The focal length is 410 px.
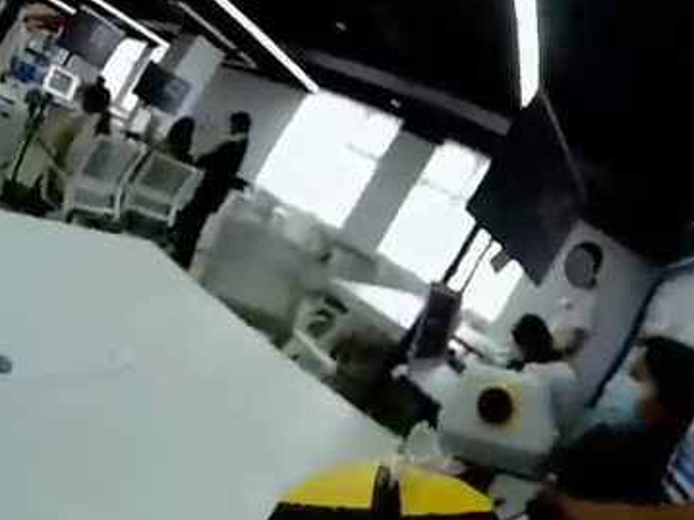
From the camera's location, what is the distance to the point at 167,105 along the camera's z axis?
3.313m

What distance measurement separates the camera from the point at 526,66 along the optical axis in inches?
84.50

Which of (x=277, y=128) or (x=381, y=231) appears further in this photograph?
(x=277, y=128)

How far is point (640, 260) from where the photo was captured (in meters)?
3.595

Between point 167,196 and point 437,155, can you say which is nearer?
point 167,196

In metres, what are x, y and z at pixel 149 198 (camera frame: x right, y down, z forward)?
(-1.529, -0.480, 2.882)

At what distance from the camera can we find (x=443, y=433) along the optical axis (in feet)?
0.754

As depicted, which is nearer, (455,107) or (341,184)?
(455,107)

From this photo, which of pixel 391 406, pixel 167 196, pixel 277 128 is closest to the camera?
pixel 391 406

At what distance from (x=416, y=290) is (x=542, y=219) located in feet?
11.897

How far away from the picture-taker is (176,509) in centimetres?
38.0

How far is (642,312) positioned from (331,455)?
4.174 meters

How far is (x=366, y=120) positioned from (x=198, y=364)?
5.011 metres

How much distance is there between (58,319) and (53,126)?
319.5 cm

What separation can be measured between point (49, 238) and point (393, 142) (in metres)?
4.728

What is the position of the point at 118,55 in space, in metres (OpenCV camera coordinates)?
(-3.645, -3.194, 5.104)

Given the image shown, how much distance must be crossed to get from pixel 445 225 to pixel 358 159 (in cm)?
143.6

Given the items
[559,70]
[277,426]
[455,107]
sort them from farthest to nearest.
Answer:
[455,107], [559,70], [277,426]

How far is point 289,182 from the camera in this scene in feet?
17.902

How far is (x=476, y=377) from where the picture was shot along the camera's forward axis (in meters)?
0.228

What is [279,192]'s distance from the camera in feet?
17.955

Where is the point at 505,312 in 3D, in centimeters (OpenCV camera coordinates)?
(169.1, 55.8, 413.9)

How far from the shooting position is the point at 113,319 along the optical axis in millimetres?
687
